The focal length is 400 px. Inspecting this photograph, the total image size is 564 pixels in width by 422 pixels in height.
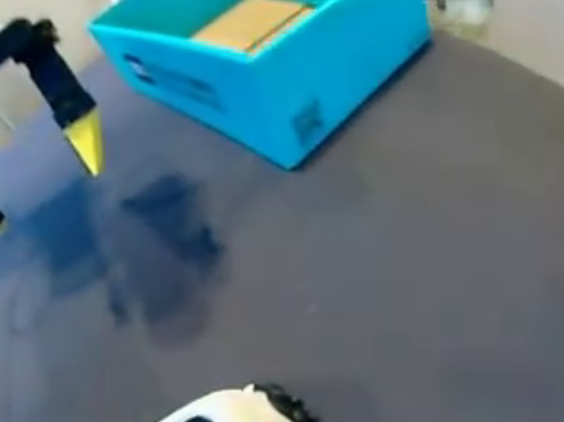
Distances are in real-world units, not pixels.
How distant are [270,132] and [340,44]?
0.380ft

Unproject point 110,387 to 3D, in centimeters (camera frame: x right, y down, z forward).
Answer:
(-15.8, 16.4, 32.1)

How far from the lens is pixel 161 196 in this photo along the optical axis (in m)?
0.443

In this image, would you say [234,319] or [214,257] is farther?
[214,257]

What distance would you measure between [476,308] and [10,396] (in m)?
0.488

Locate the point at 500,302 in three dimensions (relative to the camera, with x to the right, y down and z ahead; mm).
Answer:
(186, 64, 291)

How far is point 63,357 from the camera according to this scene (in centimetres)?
35.1

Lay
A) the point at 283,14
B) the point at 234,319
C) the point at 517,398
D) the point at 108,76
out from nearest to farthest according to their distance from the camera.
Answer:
the point at 517,398 → the point at 234,319 → the point at 283,14 → the point at 108,76

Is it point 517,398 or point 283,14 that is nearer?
point 517,398

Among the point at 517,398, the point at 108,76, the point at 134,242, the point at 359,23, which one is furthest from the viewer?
the point at 108,76

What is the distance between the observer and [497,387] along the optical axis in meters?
0.254

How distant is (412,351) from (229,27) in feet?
1.873

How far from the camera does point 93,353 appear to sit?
346mm

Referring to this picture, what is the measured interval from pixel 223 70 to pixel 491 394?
348mm

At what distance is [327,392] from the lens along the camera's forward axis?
0.283 metres

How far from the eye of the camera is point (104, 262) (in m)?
0.410

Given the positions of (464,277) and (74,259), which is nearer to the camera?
(464,277)

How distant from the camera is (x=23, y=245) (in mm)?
470

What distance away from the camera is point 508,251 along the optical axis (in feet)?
1.027

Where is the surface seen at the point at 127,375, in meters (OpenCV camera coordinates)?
(-0.141, 0.152, 0.325)

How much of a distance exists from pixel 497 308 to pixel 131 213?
0.394 m

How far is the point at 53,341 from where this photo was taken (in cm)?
36.5

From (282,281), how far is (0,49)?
0.923 feet
